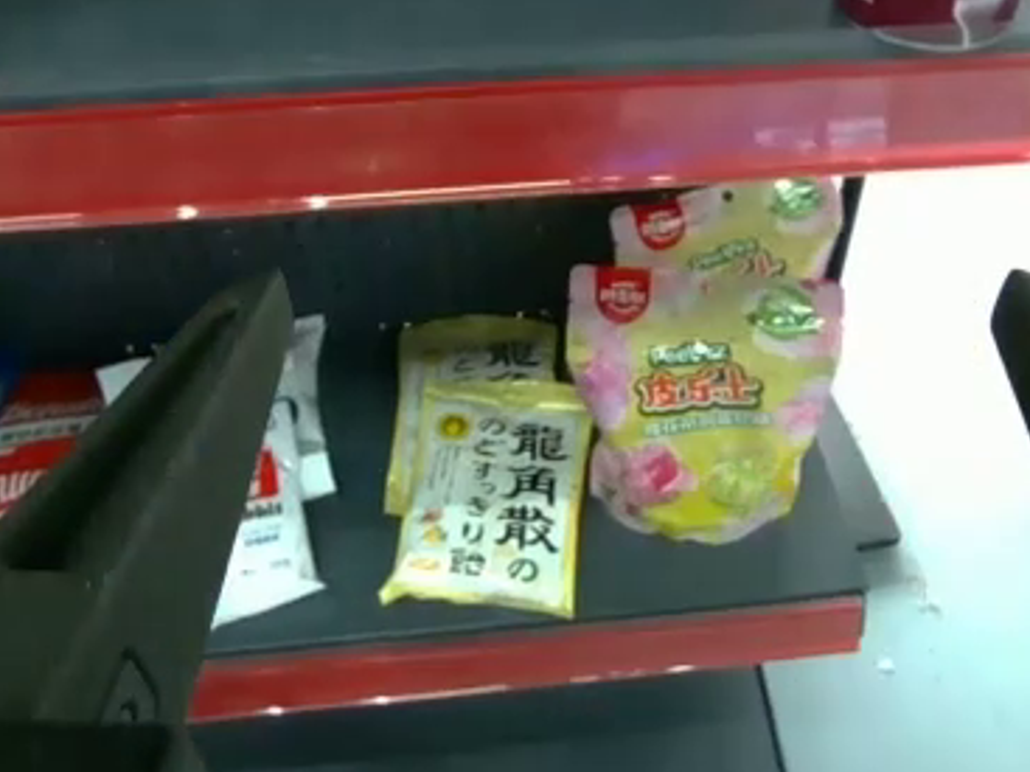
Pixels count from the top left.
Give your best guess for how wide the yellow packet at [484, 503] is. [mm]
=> 125
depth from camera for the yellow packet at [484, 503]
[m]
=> 0.682
